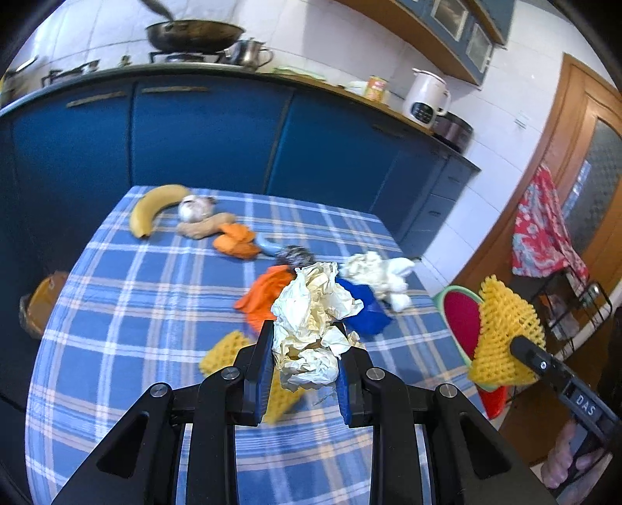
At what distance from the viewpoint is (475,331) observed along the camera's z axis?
47.0 cm

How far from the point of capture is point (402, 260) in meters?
0.314

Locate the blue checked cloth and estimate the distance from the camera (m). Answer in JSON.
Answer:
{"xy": [128, 295], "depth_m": 0.218}

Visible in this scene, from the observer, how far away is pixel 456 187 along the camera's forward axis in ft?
3.768

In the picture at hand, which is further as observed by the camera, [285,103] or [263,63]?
[263,63]

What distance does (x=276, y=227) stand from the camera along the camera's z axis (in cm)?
38.9

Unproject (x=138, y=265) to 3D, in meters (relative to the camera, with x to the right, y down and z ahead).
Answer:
(-0.213, 0.000, 0.252)

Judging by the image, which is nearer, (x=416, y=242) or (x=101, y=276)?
(x=101, y=276)

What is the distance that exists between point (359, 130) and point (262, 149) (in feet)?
1.015

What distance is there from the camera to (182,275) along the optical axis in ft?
0.871

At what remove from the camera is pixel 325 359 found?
95mm

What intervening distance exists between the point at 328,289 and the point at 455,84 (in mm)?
1813

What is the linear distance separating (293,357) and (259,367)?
0.021 m

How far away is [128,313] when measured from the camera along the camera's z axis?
203 mm

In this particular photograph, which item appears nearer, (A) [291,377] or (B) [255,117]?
(A) [291,377]

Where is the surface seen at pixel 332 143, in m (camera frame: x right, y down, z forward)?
(0.079, -0.364, 0.647)

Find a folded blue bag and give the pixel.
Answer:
(366, 307)

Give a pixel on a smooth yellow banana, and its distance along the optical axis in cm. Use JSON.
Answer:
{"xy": [154, 205], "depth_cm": 31.2}

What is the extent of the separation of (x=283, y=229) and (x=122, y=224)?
26.9 cm

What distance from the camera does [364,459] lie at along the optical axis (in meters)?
0.164

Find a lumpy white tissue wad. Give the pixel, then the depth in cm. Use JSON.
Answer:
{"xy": [381, 275], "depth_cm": 30.5}
